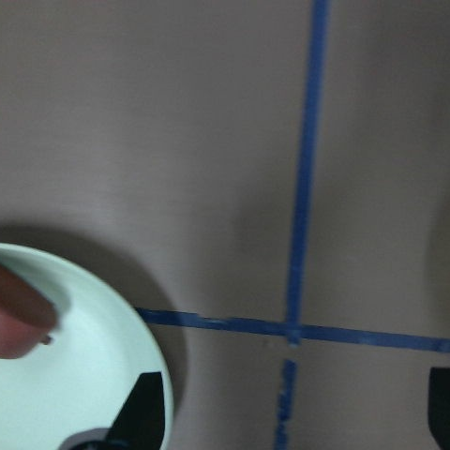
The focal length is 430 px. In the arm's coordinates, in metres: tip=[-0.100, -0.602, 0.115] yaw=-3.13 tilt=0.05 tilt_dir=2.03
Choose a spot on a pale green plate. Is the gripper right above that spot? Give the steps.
Pale green plate: at (57, 393)
Going straight down, the gripper lands at: (275, 283)
Gap right in the image ≈ -0.149 m
Gap up in the image ≈ -0.072 m
Image right, in the arm's axes = (cos(yaw), sin(yaw)) = (cos(-3.13), sin(-3.13)) = (-1.000, -0.012)
Image up, in the arm's axes = (-sin(yaw), cos(yaw)) = (0.012, -1.000)
Move = gap right × image right + gap up × image up = -0.149 × (-1.000, -0.012) + (-0.072) × (0.012, -1.000) = (0.148, 0.074) m
Target = tip + move = (-0.100, -0.602) + (0.148, 0.074) = (0.048, -0.528) m
Length of the move = √(0.148² + 0.074²) = 0.165 m
Lined up (within 0.02 m)? 0.165 ≥ 0.02, so no
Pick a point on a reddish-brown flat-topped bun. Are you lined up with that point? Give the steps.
Reddish-brown flat-topped bun: at (4, 316)
Going straight down, the gripper lands at: (275, 283)
Gap right in the image ≈ -0.155 m
Gap up in the image ≈ -0.002 m
Image right, in the arm's axes = (cos(yaw), sin(yaw)) = (cos(-3.13), sin(-3.13)) = (-1.000, -0.012)
Image up, in the arm's axes = (-sin(yaw), cos(yaw)) = (0.012, -1.000)
Move = gap right × image right + gap up × image up = -0.155 × (-1.000, -0.012) + (-0.002) × (0.012, -1.000) = (0.155, 0.004) m
Target = tip + move = (-0.100, -0.602) + (0.155, 0.004) = (0.055, -0.598) m
Length of the move = √(0.155² + 0.004²) = 0.155 m
Lined up (within 0.02 m)? 0.155 ≥ 0.02, so no
